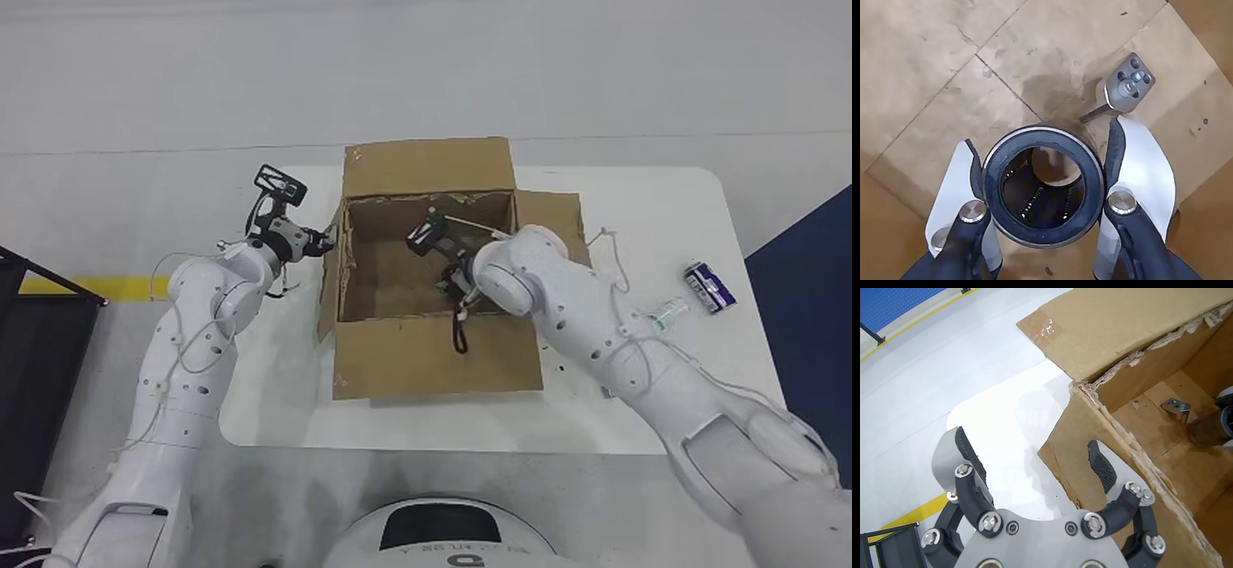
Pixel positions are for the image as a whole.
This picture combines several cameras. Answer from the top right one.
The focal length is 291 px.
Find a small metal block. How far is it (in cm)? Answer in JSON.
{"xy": [1127, 83], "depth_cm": 17.1}
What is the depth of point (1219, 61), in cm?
19.1
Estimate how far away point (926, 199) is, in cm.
19.8
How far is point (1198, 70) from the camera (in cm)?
19.8
